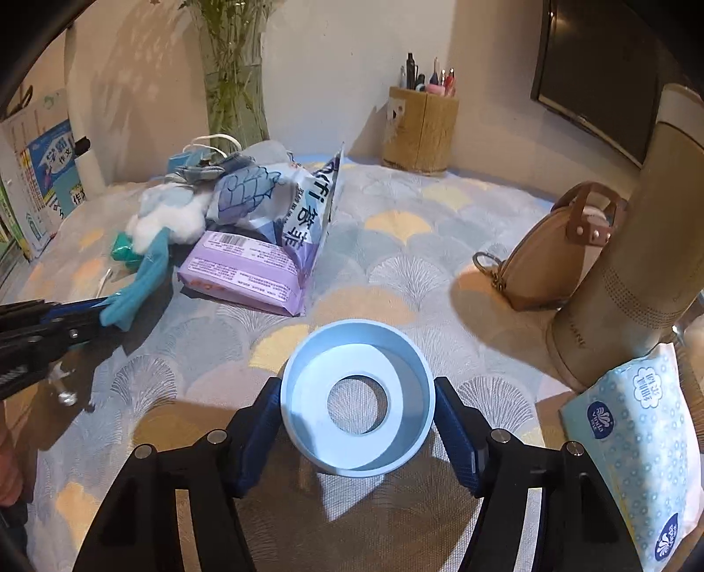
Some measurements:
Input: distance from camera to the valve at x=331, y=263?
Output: valve not found
Input: The spot at x=495, y=135 or the spot at x=395, y=532: which one is farther away from the camera?
Output: the spot at x=495, y=135
